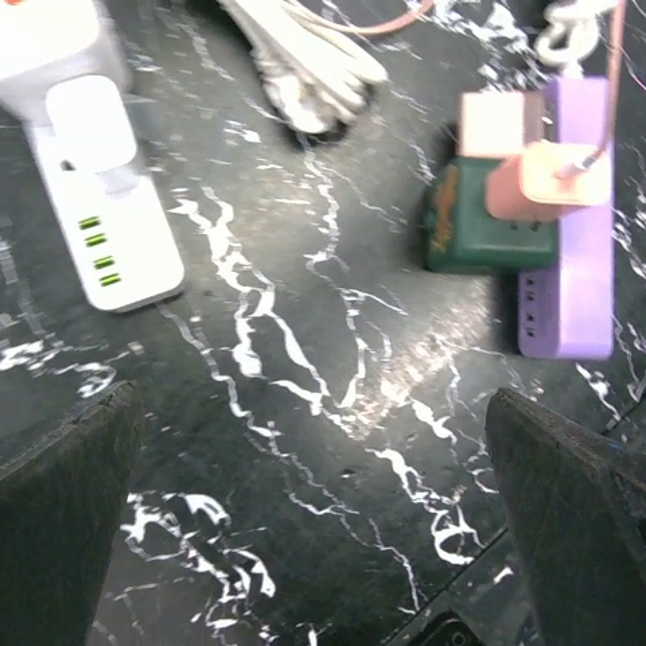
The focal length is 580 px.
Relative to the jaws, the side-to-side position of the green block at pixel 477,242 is 8.2 cm right.
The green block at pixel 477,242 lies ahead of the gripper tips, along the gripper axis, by 14.3 cm.
